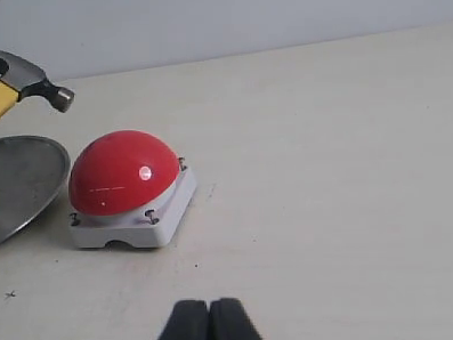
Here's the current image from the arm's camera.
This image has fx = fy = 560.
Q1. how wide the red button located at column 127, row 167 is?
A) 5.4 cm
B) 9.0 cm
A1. B)

